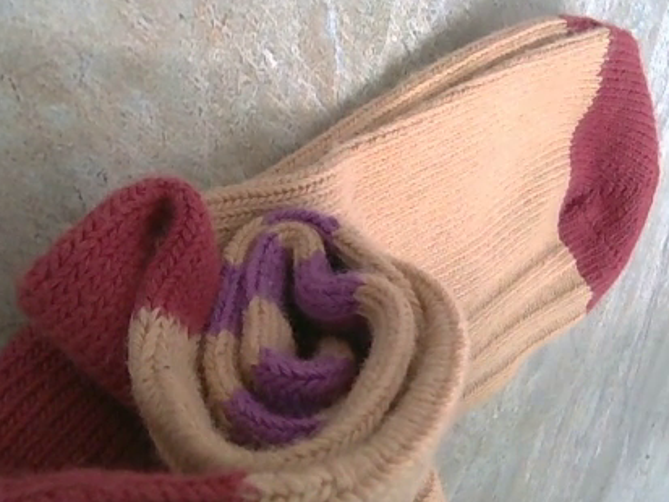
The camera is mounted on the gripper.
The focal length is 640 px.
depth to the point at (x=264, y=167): 0.100m
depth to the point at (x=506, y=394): 0.197m
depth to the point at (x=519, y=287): 0.162m
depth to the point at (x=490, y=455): 0.198m
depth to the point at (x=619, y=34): 0.156m
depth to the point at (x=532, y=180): 0.156m
